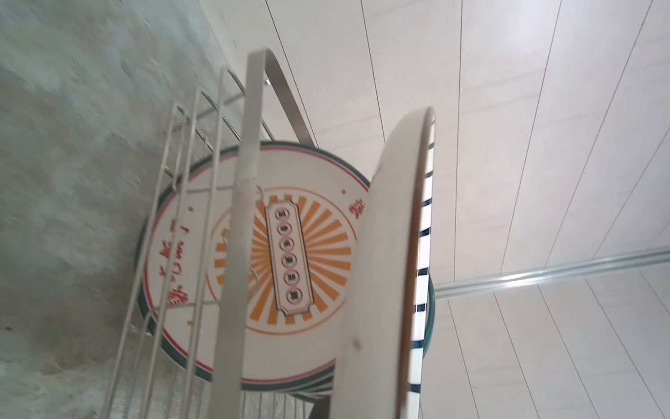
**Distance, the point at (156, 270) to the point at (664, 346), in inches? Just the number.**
41.8

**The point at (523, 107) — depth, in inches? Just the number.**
20.9

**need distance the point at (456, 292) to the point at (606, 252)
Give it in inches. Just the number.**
16.3

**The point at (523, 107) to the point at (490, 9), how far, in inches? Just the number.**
6.8

